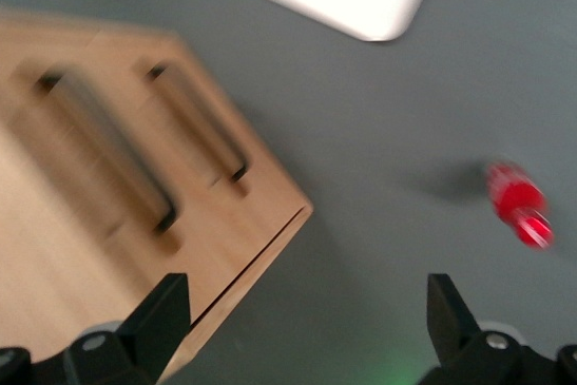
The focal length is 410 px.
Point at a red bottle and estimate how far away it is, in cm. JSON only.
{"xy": [519, 203], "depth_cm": 43.0}
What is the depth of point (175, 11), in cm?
59.6
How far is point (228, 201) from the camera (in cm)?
45.7
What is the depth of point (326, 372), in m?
0.666
